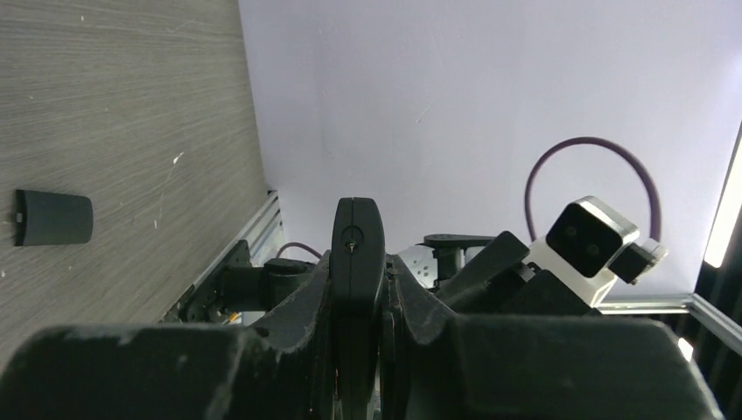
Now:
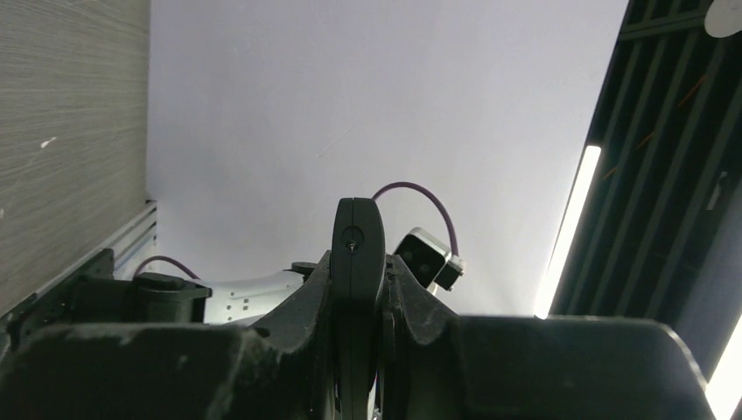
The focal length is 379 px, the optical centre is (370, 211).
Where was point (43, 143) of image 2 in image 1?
[174, 160]
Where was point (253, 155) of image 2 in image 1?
[353, 133]
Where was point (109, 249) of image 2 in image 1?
[244, 240]
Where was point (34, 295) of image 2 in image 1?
[192, 286]
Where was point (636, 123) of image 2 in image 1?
out of view
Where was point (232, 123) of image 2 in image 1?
[329, 106]
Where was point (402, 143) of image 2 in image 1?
[508, 90]
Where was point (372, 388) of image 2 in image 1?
moved
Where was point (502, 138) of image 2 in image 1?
[636, 59]
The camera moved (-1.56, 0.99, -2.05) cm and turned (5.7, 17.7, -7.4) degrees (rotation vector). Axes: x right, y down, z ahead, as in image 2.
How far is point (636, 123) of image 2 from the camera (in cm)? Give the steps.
In image 1: out of view, so can't triangulate
Depth ≈ 202.1 cm
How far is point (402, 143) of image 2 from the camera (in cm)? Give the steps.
In image 1: (508, 90)
Lens distortion: small
Corrected for the turn = (508, 90) rotated by (-5.7, -17.7, 7.4) degrees = (394, 147)
Disparity in x = 394 − 402 = -8 px, too small to triangulate
Depth ≈ 79.6 cm
